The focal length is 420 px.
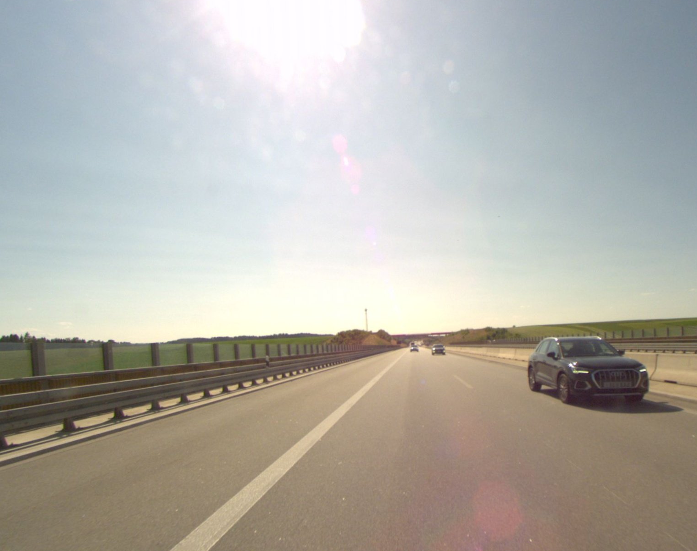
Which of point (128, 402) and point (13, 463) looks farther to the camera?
point (128, 402)

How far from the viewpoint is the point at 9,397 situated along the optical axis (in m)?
8.80

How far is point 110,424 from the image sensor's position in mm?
9603

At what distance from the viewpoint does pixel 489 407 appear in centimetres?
965

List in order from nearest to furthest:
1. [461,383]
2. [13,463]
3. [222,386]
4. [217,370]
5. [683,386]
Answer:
[13,463], [683,386], [222,386], [461,383], [217,370]

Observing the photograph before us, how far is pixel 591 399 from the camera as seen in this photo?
400 inches

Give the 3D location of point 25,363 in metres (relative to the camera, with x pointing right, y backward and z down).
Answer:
(-6.55, -9.54, 1.91)

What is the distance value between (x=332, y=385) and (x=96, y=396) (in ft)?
31.9

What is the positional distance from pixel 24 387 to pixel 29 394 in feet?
1.00

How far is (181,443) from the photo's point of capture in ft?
25.2

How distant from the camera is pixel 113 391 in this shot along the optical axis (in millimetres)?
9706

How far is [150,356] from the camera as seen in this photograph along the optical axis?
13400mm

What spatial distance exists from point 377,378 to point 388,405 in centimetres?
893

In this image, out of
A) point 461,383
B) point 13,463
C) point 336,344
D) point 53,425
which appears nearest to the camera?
point 13,463

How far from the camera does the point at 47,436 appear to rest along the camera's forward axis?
28.6 ft

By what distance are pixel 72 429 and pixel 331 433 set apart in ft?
17.4

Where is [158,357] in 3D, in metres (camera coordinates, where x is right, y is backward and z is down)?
(-5.73, -13.61, 2.61)

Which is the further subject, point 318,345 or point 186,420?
point 318,345

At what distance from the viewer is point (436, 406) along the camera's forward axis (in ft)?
34.0

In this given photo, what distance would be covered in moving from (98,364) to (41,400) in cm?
358

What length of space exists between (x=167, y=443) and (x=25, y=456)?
197cm

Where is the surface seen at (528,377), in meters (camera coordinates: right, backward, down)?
(5.75, -12.21, 3.16)
